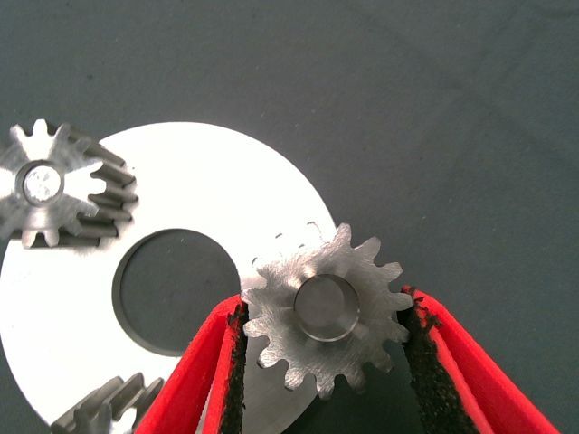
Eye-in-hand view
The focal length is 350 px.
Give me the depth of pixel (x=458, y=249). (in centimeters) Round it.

Roughly 15 cm.

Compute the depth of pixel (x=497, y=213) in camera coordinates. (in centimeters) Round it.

Roughly 15 cm.

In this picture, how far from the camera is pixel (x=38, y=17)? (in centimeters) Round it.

15 cm from the camera.

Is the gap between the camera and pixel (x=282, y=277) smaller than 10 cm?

Yes.

